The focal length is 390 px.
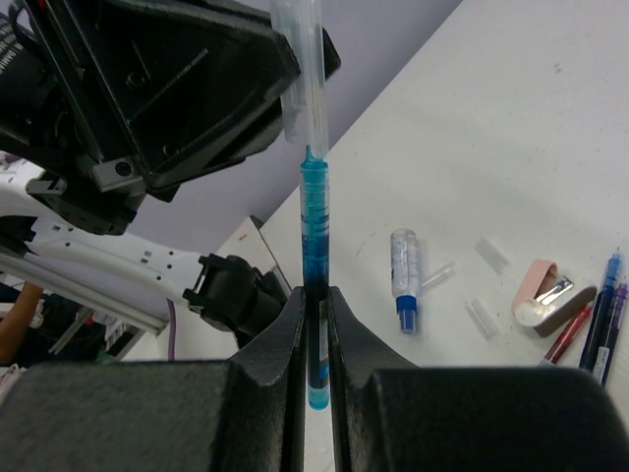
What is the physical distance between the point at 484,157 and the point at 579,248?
0.18 metres

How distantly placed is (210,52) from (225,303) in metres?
0.39

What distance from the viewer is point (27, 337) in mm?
1361

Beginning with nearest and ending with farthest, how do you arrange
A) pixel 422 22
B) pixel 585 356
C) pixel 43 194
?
1. pixel 43 194
2. pixel 585 356
3. pixel 422 22

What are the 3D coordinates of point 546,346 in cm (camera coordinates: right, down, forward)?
(19.5, 9.0, 33.1)

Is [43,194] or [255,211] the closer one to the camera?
[43,194]

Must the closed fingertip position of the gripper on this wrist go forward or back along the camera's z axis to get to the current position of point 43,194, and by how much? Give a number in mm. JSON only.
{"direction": "forward", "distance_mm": 109}

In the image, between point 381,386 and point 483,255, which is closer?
point 381,386

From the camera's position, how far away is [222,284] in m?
0.48

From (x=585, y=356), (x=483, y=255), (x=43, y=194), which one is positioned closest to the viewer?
(x=43, y=194)

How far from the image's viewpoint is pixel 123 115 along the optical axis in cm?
14.5

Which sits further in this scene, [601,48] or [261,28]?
[601,48]

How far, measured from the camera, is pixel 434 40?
2.304ft

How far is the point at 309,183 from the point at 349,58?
27.08 inches

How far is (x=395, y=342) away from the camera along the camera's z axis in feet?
1.42

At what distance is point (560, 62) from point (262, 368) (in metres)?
0.57

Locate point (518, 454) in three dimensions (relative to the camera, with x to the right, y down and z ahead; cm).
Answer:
(1.5, 1.6, 2.9)

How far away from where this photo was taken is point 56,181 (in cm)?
25.9

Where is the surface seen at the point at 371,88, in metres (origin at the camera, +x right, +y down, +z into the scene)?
(0.099, -0.307, 0.768)

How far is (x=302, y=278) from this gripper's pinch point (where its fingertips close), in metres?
0.46

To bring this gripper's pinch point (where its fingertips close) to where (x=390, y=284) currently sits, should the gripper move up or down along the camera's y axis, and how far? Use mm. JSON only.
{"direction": "down", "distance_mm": 35}

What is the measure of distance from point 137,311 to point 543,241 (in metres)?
0.73

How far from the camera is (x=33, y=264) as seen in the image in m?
0.66

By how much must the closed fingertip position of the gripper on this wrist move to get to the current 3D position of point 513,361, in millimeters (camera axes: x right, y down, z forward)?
(172, 89, 193)

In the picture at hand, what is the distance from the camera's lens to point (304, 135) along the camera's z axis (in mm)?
113

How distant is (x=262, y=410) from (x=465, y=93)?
619mm

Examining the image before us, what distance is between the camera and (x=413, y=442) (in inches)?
1.18
